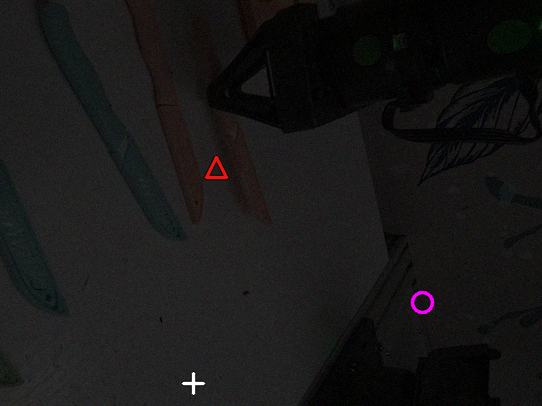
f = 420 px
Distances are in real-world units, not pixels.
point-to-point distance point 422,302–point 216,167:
56.6 cm
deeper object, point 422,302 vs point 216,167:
point 422,302
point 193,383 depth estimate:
30.1 cm
